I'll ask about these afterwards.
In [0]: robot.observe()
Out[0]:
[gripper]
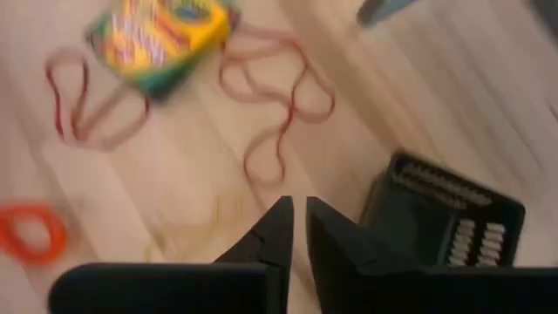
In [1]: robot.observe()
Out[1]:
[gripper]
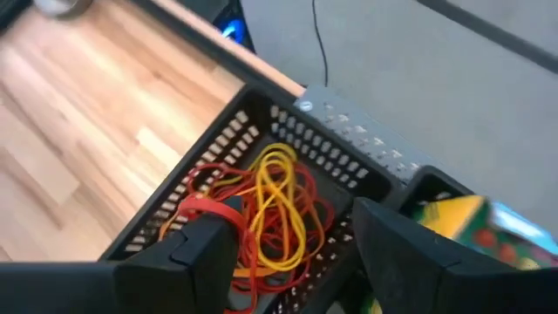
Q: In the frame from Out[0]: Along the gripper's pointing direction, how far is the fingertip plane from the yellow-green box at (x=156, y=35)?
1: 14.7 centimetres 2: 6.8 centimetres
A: 1
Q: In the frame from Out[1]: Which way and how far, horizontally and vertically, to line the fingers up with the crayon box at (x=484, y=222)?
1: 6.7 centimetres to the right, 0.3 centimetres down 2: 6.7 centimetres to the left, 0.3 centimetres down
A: 1
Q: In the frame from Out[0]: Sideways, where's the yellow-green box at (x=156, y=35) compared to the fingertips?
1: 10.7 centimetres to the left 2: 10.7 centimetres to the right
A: 1
